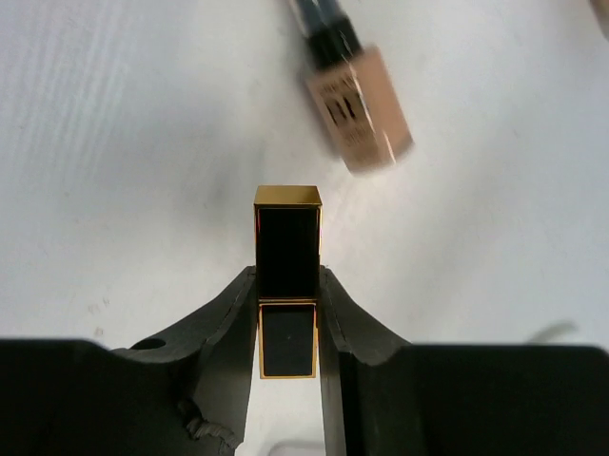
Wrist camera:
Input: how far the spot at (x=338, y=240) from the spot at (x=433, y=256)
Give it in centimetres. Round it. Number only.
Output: 8
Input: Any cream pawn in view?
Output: no
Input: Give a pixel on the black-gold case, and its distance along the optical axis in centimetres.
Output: (x=286, y=250), 13 cm
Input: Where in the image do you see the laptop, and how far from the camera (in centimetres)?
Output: not found
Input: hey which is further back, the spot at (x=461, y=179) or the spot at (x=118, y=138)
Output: spot at (x=461, y=179)
